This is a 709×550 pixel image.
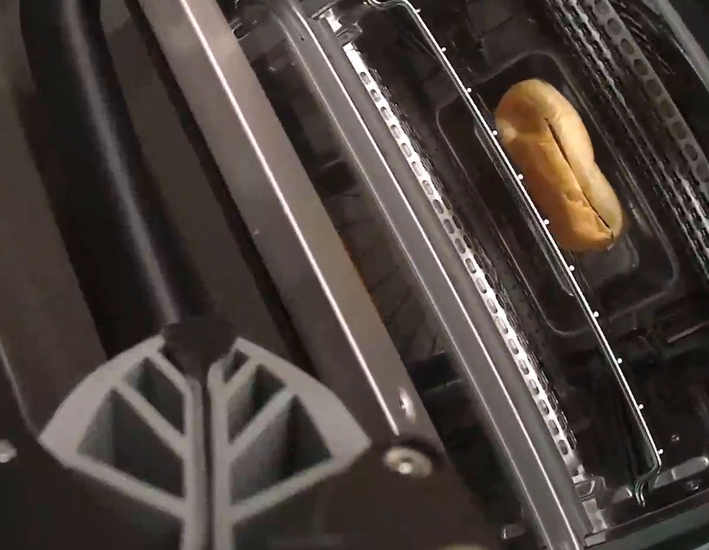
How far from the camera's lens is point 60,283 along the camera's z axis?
6.50 inches

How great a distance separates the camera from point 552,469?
31.6 centimetres

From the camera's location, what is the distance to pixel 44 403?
145mm

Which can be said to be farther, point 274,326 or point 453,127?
point 453,127

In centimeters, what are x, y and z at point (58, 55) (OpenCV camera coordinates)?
(-8.8, -6.6, 15.4)

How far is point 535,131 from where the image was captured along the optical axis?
33.4 cm

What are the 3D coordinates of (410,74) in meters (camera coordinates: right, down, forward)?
(0.036, -0.113, 0.330)

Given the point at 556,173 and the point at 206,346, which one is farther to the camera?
the point at 556,173

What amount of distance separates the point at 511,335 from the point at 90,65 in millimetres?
309

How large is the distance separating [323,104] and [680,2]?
18.2 cm

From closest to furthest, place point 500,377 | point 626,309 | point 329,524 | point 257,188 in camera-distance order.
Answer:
point 329,524 → point 257,188 → point 500,377 → point 626,309

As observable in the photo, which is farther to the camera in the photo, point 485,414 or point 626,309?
point 626,309

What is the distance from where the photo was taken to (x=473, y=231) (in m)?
0.40

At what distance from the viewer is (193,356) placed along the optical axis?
0.10 meters

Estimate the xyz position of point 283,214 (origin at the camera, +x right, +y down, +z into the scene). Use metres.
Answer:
(-0.016, -0.014, 0.141)

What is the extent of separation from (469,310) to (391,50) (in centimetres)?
14.8

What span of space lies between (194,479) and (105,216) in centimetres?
10.6

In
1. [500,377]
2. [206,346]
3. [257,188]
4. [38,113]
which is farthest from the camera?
[500,377]

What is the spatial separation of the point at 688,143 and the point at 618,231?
6.6cm

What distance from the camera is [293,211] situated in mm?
144

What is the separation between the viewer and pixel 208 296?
0.16m

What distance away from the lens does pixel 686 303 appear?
0.50 meters
